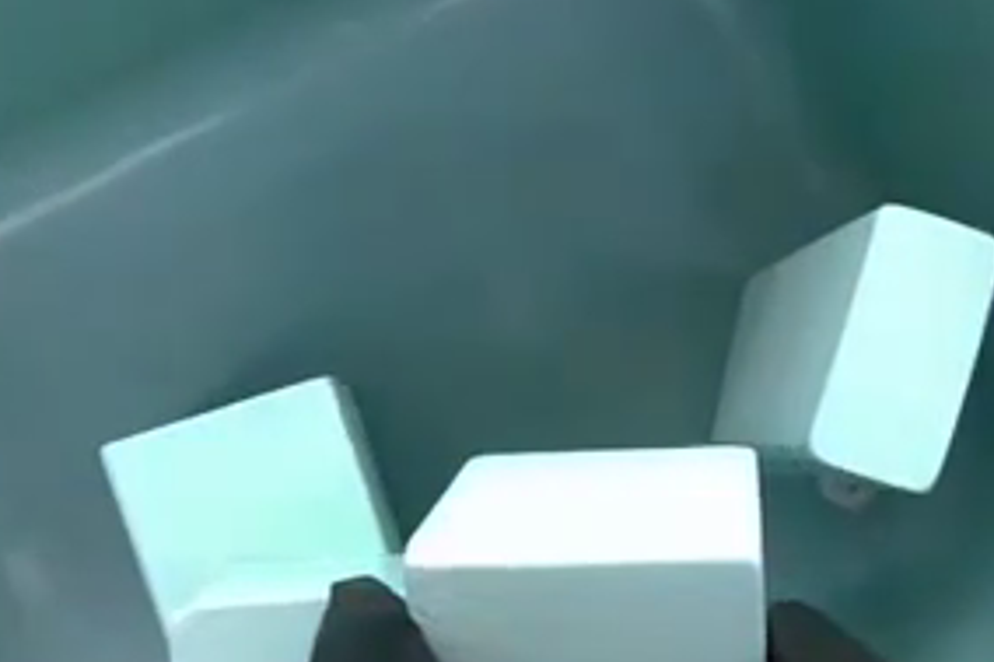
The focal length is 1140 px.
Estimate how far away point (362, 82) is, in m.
0.171
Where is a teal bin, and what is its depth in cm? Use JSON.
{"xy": [47, 134], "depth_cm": 16.2}
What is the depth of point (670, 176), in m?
0.177
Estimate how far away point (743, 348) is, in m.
0.170
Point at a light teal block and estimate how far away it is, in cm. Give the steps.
Position in the image: (866, 313)
Edges: (823, 465), (892, 208)
Apparent size = √((892 - 823)² + (465 - 208)²) = 266 px
Physical size ≈ 2.8 cm
Depth = focal length · physical size / apparent size = 1140 · 2.8 / 266 = 12.0 cm
